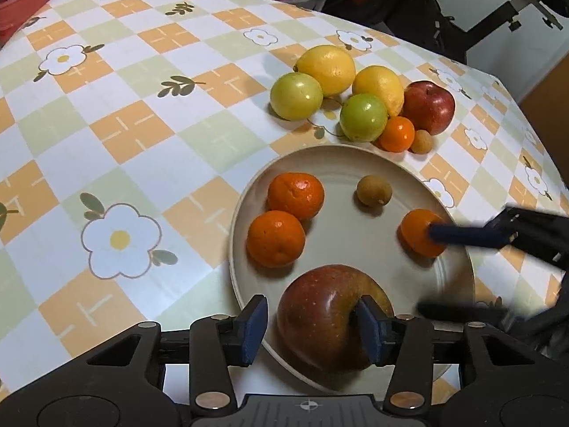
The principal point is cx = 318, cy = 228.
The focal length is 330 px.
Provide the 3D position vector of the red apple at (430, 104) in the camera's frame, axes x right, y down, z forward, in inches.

(5.1, -5.0, 12.5)

